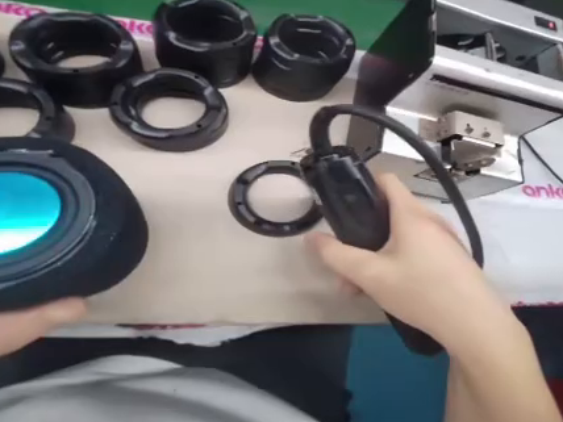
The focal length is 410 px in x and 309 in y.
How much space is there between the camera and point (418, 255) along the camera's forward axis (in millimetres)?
230

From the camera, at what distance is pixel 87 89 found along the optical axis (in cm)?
31.3

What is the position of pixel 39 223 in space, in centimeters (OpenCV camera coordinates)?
(-8.6, 0.3, 16.3)

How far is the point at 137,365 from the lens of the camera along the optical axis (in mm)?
458

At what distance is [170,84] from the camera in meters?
0.307

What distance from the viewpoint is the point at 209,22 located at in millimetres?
322

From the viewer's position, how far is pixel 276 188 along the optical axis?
33.6 centimetres

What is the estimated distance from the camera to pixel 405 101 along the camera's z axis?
28.3 cm

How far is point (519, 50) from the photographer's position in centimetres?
30.1

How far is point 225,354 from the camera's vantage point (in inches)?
18.13
